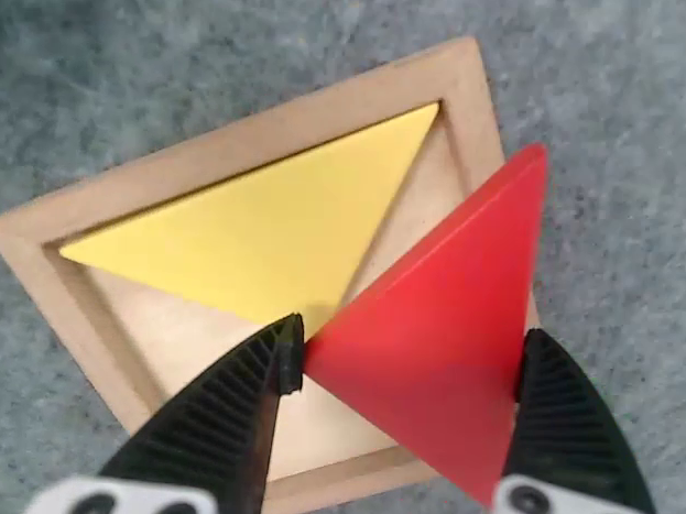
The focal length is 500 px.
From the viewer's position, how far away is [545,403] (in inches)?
3.76

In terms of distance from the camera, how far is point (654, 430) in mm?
156

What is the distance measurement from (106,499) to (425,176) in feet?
0.303

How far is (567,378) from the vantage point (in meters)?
0.103

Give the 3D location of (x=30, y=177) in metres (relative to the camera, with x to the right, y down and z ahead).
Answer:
(-0.077, -0.019, 0.123)

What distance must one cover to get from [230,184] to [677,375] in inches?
5.52

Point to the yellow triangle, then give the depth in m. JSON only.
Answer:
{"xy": [276, 243], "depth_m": 0.125}

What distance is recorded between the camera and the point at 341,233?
124mm

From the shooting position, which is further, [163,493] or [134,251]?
[134,251]

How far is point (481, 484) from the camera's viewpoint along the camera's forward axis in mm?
131

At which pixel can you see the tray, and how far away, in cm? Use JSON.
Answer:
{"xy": [89, 309], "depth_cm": 13.1}

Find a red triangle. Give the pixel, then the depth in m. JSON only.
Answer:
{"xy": [441, 342], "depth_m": 0.110}

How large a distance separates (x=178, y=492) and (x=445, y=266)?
6.2 centimetres

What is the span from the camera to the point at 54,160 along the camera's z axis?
4.79 inches

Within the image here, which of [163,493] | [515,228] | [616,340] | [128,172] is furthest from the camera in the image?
[616,340]

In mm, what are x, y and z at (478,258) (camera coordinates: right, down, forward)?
(27, 0, 99)

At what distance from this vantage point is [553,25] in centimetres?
10.8

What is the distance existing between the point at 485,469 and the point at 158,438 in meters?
0.083

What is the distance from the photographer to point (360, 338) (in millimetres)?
112

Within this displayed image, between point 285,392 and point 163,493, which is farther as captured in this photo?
point 285,392
